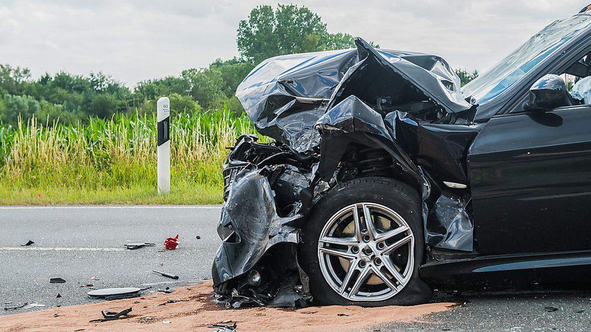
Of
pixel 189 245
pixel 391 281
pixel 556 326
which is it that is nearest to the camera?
pixel 556 326

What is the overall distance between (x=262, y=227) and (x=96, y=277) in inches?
84.7

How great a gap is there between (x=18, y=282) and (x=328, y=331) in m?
3.45

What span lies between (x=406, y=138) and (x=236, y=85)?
151 ft

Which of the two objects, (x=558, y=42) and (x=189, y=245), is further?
(x=189, y=245)

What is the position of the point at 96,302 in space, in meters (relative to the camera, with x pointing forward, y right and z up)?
(5.16, -1.56, -1.07)

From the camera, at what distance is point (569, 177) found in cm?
396

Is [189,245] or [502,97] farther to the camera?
[189,245]

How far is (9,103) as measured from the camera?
5225 cm

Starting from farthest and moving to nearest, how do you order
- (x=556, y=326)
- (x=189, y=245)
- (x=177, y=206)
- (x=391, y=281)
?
(x=177, y=206) > (x=189, y=245) > (x=391, y=281) > (x=556, y=326)

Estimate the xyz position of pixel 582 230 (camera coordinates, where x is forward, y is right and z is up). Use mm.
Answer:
(3996, 1738, -394)

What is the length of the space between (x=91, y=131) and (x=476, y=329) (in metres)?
12.7

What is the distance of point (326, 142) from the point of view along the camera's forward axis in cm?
437

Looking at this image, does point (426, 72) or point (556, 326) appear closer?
point (556, 326)

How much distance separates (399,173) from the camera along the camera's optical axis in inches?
174

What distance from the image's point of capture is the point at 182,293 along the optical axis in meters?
5.18

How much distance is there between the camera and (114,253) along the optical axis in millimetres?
6855

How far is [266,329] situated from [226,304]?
903 millimetres

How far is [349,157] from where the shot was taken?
4.52 meters

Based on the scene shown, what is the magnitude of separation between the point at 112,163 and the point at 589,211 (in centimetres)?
1118

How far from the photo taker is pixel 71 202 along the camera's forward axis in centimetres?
1084

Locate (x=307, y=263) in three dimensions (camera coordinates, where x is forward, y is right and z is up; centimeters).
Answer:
(439, 8, -65)

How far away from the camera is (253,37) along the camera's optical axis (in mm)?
57688
